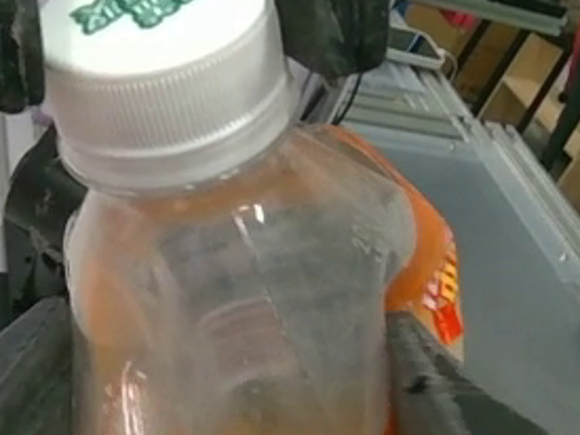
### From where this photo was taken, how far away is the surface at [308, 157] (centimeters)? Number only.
11.6

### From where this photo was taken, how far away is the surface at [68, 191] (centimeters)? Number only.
44.9

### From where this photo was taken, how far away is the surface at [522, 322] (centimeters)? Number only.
76.4

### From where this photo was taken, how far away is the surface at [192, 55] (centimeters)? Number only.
9.9

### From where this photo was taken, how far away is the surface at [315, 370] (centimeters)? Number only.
10.7

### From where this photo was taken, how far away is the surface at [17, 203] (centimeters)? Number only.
46.7

